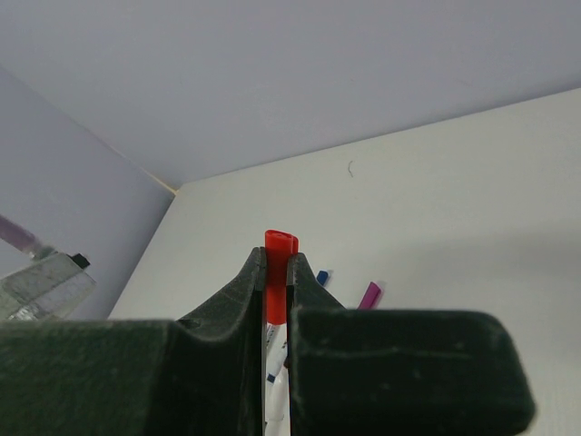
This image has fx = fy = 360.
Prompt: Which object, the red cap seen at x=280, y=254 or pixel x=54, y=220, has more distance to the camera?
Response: pixel x=54, y=220

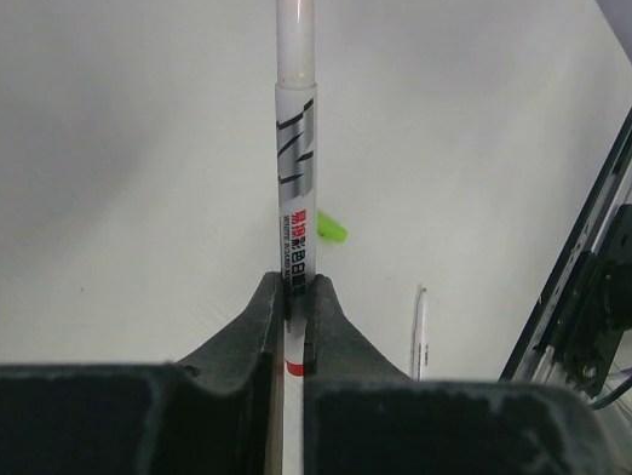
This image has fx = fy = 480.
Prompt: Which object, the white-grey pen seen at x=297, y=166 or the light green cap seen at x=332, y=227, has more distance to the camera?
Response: light green cap

